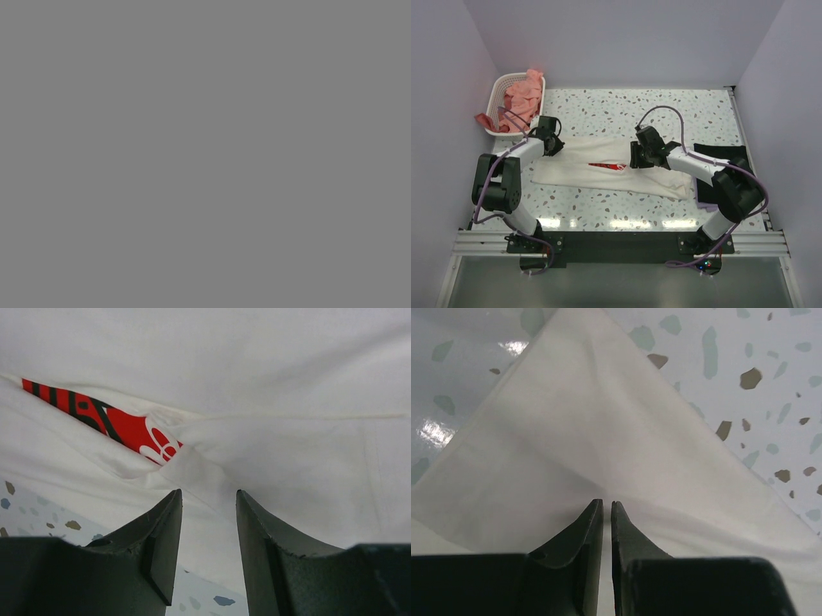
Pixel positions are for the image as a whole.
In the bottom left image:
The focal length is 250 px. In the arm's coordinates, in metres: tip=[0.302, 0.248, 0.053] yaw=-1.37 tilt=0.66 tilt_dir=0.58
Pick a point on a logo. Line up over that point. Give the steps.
Logo: at (129, 431)
Spot straight below the gripper: (225, 474)
Offset right in the image ~ -0.076 m
Offset up in the image ~ 0.031 m
Image right, in the arm's axes = (cos(yaw), sin(yaw)) = (cos(-1.37), sin(-1.37)) = (0.199, -0.980)
Image up, in the arm's axes = (-sin(yaw), cos(yaw)) = (0.980, 0.199)
Move = offset right * image right + offset up * image up = -0.076 * (0.199, -0.980) + 0.031 * (0.980, 0.199) = (0.015, 0.081) m
Target = tip + move = (0.302, 0.248) + (0.015, 0.081) = (0.317, 0.329) m
Distance to move = sqrt(0.015**2 + 0.081**2) = 0.082 m
Lined up to begin with (within 0.02 m)? 0.082 >= 0.02, so no
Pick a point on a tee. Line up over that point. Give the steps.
Tee: at (289, 404)
Spot straight below the gripper: (225, 474)
Offset right in the image ~ 0.042 m
Offset up in the image ~ 0.053 m
Image right, in the arm's axes = (cos(yaw), sin(yaw)) = (cos(-1.37), sin(-1.37)) = (0.199, -0.980)
Image up, in the arm's axes = (-sin(yaw), cos(yaw)) = (0.980, 0.199)
Move = offset right * image right + offset up * image up = 0.042 * (0.199, -0.980) + 0.053 * (0.980, 0.199) = (0.060, -0.031) m
Target = tip + move = (0.302, 0.248) + (0.060, -0.031) = (0.362, 0.217) m
Distance to move = sqrt(0.060**2 + (-0.031)**2) = 0.068 m
Lined up to begin with (within 0.02 m)? 0.068 >= 0.02, so no
